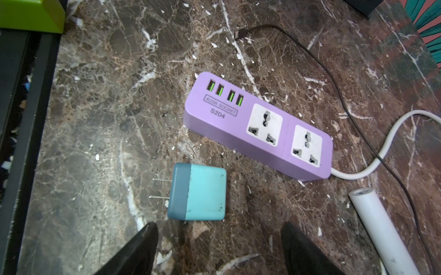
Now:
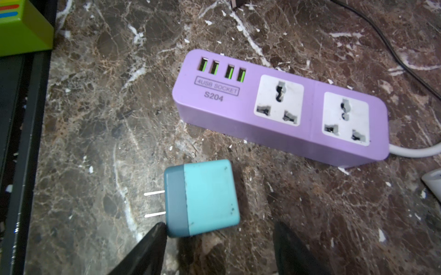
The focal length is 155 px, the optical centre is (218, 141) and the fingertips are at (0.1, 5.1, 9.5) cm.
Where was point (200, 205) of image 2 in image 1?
[198, 198]
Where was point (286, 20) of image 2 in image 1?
[274, 59]
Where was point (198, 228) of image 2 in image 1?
[193, 216]
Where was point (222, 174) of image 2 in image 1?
[218, 178]
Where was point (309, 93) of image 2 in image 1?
[286, 123]
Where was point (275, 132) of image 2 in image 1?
[259, 149]
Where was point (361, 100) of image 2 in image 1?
[318, 135]
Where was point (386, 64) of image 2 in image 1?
[337, 109]
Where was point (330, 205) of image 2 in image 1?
[289, 207]
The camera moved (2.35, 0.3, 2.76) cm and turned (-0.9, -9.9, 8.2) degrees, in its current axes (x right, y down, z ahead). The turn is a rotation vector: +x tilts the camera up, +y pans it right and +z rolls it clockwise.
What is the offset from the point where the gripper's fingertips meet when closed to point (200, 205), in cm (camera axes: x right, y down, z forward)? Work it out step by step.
Match in image 1: (198, 198)
Lens distortion: small
With the camera's turn undone = (198, 198) rotated by (0.9, 9.9, -8.2) degrees = (233, 195)
Shift in x = 233 - 200 = 33 px
Pixels from centre = 233 - 218 = 15 px
Depth = (focal length × move right - pixels from centre × move ahead) / shift = (155 × 2.35 - 15 × 2.76) / 33 = (364.25 - 41.4) / 33 = 322.85 / 33 = 9.8 cm
Right of the camera ≈ -1.1 cm
Down from the camera ≈ 3.8 cm
Offset = (right, down, depth) - fingertips = (-1.1, 3.8, 9.8) - (0.1, 5.1, 9.5) = (-1.2, -1.3, 0.3) cm
Between the fingers? maybe
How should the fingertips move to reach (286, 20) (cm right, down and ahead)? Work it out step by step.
Match in image 1: (274, 59)
Lens distortion: small, but non-square pixels can throw off triangulation
Depth by eye ≈ 18.0 cm
Right of the camera ≈ 7.9 cm
Down from the camera ≈ -13.2 cm
Offset = (right, down, depth) - fingertips = (7.9, -13.2, 18.0) - (0.1, 5.1, 9.5) = (7.8, -18.3, 8.5) cm
Between the fingers? no
